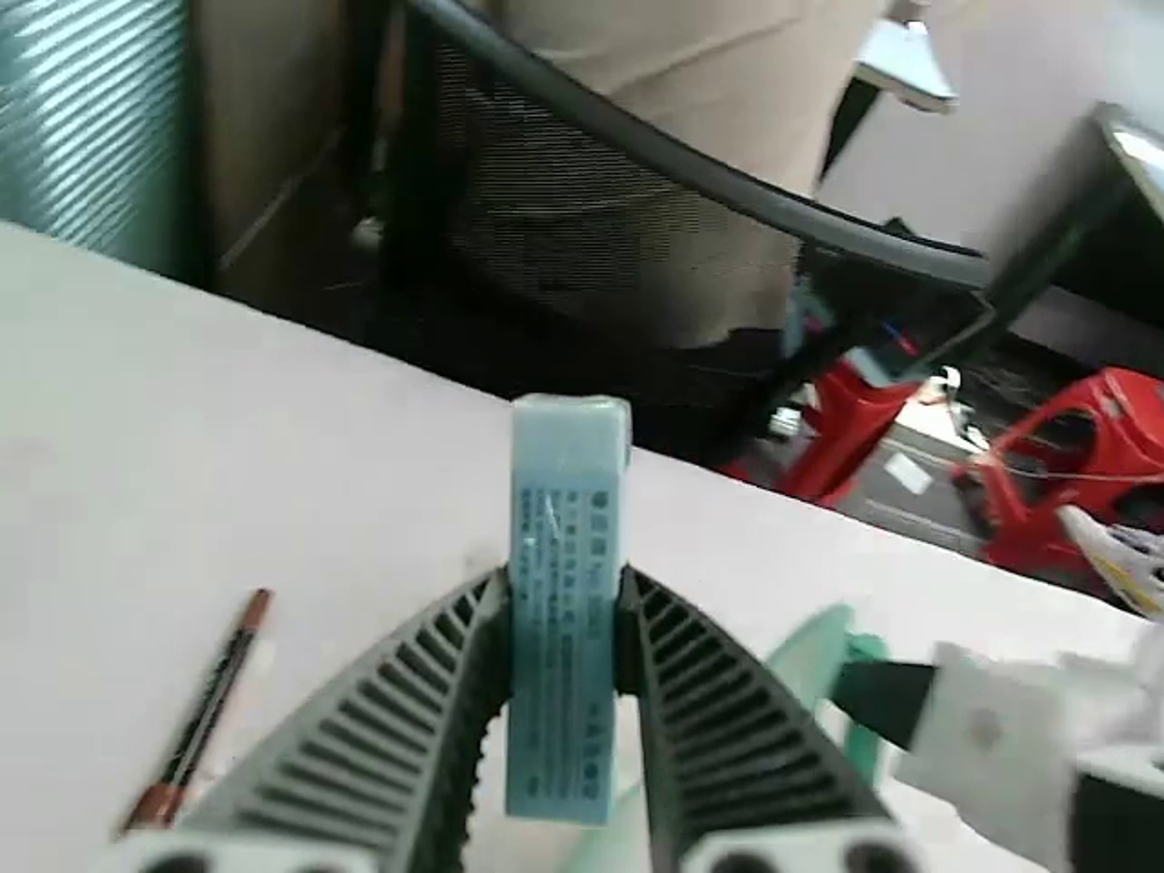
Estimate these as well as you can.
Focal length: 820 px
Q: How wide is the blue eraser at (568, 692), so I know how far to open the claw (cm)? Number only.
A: 1.5
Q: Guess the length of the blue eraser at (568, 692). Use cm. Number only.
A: 6.6
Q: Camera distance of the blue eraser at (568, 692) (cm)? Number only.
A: 12.7
